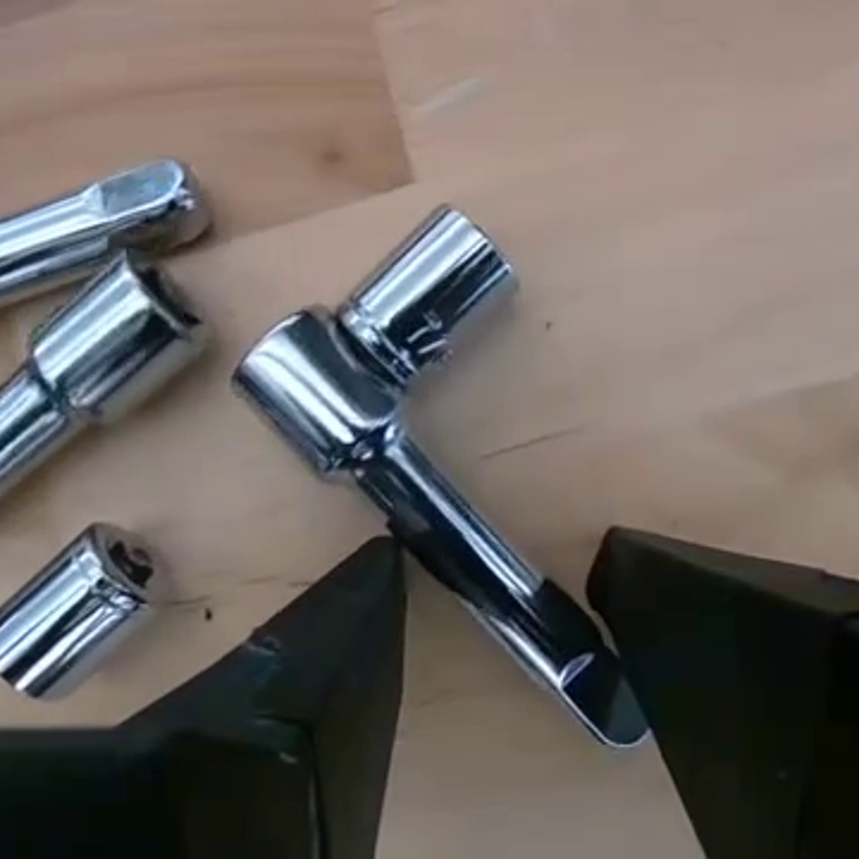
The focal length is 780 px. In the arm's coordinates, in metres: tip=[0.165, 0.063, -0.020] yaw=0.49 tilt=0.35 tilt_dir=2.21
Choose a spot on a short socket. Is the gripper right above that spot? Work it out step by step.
Short socket: at (60, 614)
Going straight down, the gripper lands at: (509, 572)
Error right in the image ≈ -0.060 m
Error up in the image ≈ -0.004 m
Image right, in the arm's axes = (cos(yaw), sin(yaw)) = (cos(0.49), sin(0.49)) = (0.882, 0.471)
Image up, in the arm's axes = (-sin(yaw), cos(yaw)) = (-0.471, 0.882)
Move = error right * image right + error up * image up = -0.060 * (0.882, 0.471) + (-0.004) * (-0.471, 0.882) = (-0.051, -0.032) m
Target = tip + move = (0.165, 0.063) + (-0.051, -0.032) = (0.114, 0.031) m
Length of the move = sqrt((-0.051)^2 + (-0.032)^2) = 0.060 m
Lined up (within 0.02 m)? 0.060 >= 0.02, so no
